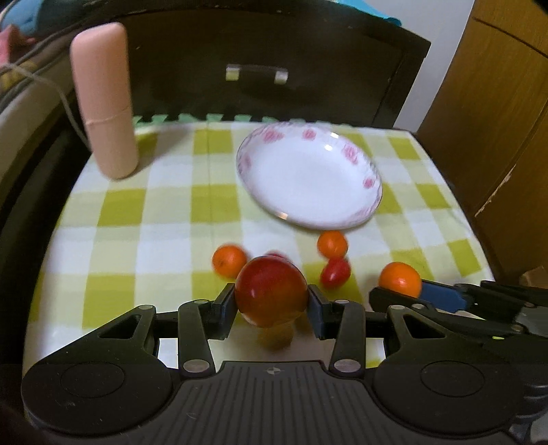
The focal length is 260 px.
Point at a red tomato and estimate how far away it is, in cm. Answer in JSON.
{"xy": [335, 274], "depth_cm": 24.1}
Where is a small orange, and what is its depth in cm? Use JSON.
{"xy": [398, 277], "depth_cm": 16.5}
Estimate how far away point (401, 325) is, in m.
0.078
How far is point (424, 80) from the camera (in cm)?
71.7
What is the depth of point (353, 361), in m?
0.062
